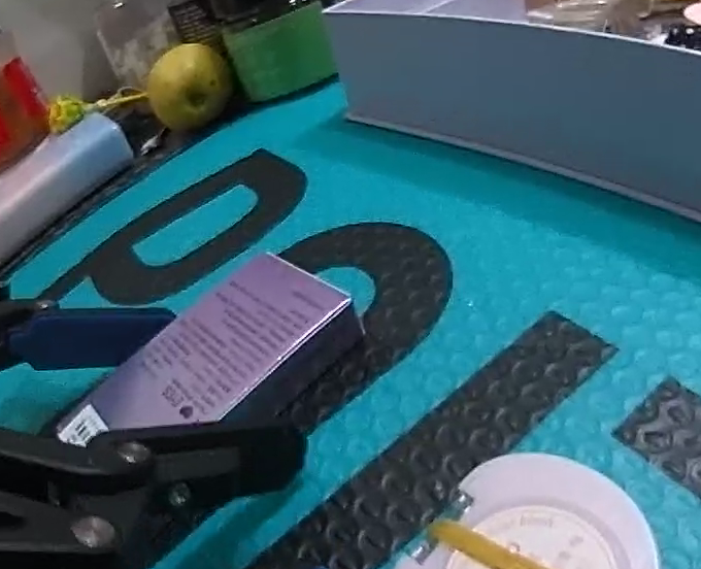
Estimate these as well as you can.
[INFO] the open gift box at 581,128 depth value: 0.200 m
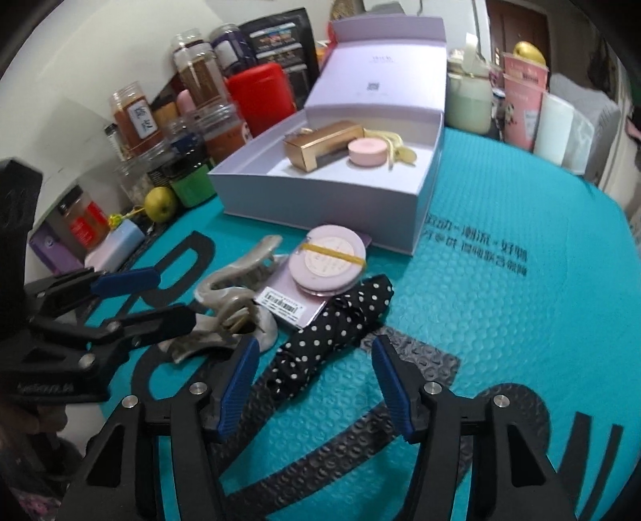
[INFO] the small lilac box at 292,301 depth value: 0.165 m
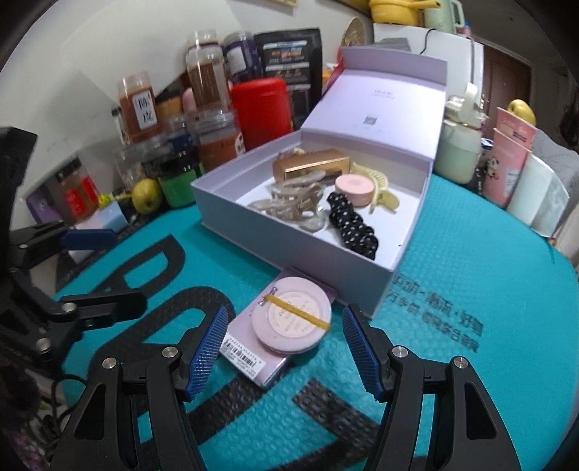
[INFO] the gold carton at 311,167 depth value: 0.271 m
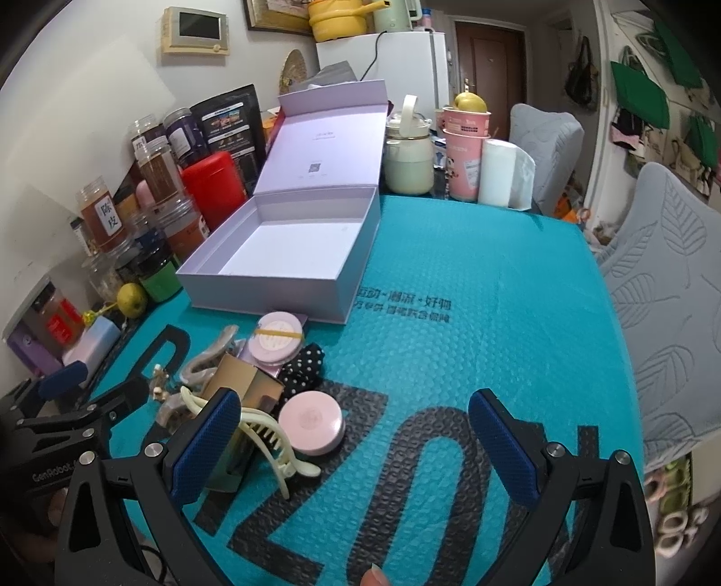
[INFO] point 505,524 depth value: 0.130 m
